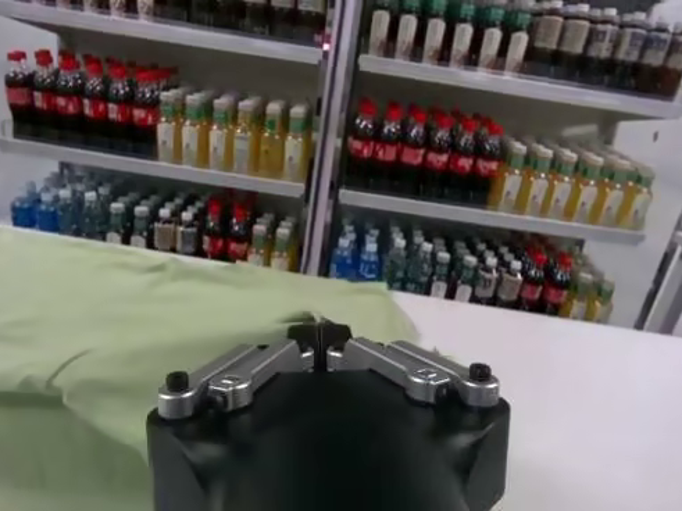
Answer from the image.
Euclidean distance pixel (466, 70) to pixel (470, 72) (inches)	0.9
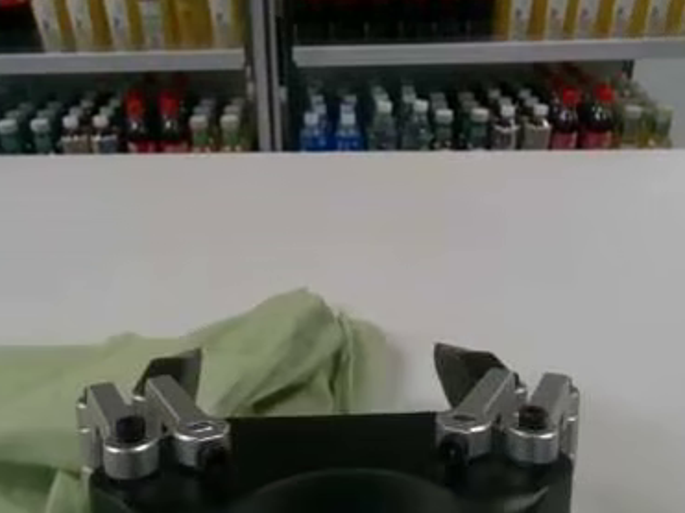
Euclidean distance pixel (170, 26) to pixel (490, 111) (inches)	28.3
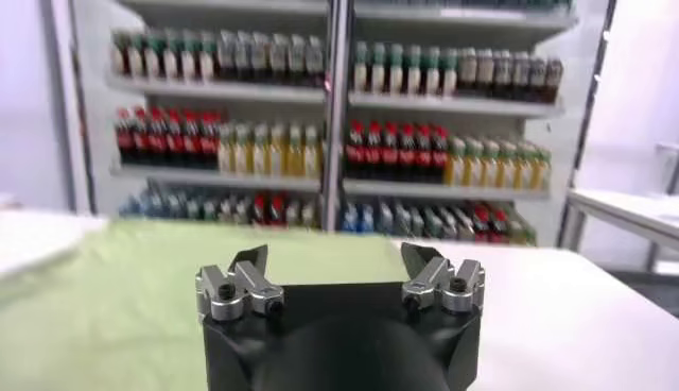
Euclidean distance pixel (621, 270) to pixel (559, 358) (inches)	96.6
